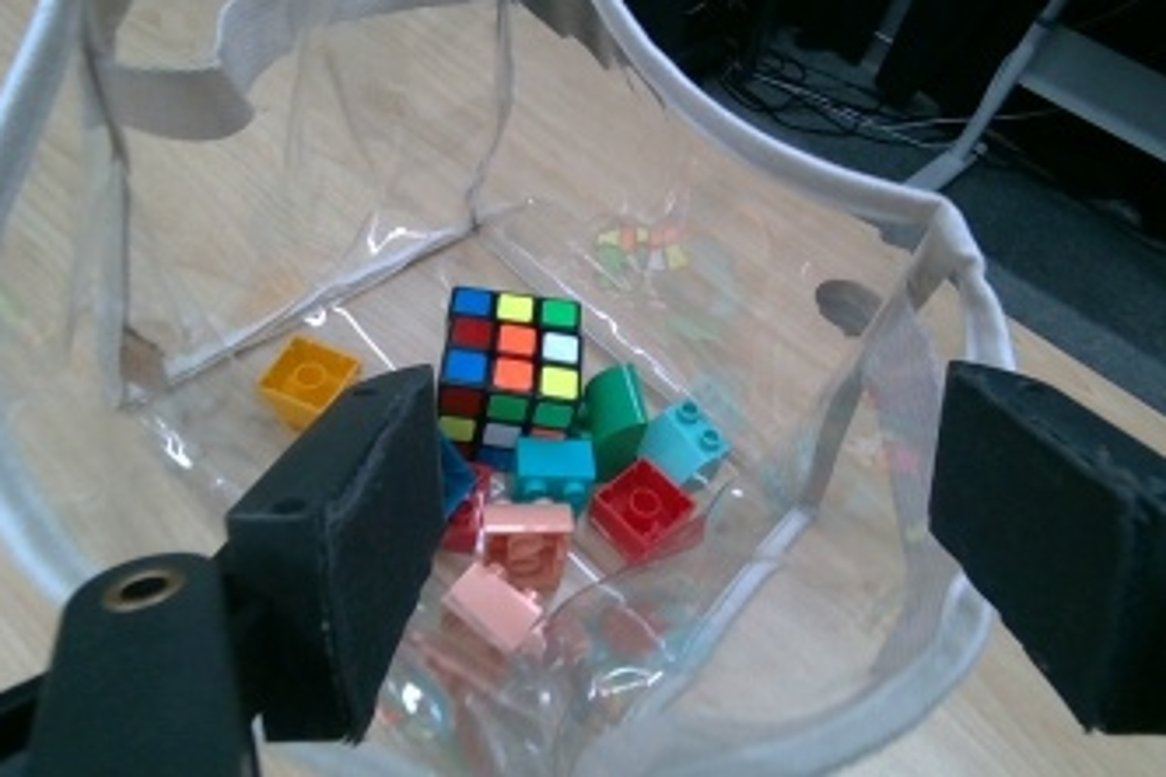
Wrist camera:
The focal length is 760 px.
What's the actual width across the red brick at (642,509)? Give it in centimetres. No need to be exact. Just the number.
4

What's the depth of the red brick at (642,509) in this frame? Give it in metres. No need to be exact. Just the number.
0.32

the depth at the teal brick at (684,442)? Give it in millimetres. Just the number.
330

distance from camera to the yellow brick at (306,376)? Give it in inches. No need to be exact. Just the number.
13

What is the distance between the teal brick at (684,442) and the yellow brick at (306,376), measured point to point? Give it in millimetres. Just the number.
164

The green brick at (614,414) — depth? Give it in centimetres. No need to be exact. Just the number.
32

